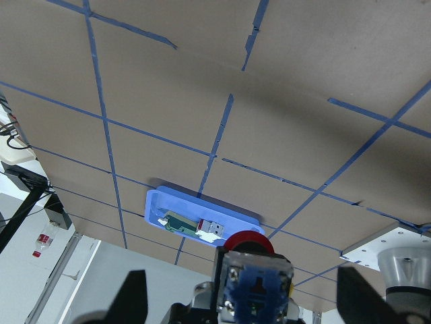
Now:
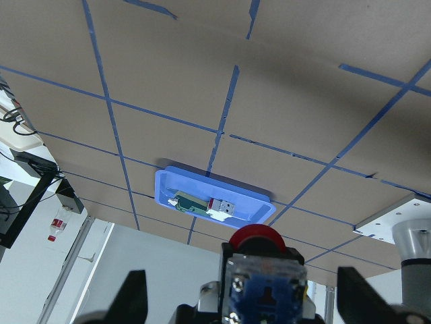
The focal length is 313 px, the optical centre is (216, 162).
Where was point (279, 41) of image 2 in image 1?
[272, 74]
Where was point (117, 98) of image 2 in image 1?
[114, 118]
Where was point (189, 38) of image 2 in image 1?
[187, 67]
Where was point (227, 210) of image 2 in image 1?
[216, 232]
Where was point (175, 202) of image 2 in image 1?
[165, 222]
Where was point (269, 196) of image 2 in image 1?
[258, 219]
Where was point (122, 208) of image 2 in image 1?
[110, 226]
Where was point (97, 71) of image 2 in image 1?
[97, 92]
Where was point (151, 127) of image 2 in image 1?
[145, 147]
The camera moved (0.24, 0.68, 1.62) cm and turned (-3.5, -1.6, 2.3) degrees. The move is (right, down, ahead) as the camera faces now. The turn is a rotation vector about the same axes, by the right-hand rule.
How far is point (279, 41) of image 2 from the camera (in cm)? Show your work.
In image 1: (272, 74)
Lens distortion: small
Corrected for the turn = (272, 74) rotated by (3.5, 1.6, -2.3) degrees = (278, 50)
Parallax in y = 50 − 41 = 9 px, too small to triangulate
Depth by eye ≈ 43.0 cm
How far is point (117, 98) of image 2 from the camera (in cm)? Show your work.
In image 1: (114, 118)
Lens distortion: small
Corrected for the turn = (114, 118) rotated by (3.5, 1.6, -2.3) degrees = (121, 103)
Parallax in y = 103 − 98 = 5 px, too small to triangulate
Depth by eye ≈ 63.1 cm
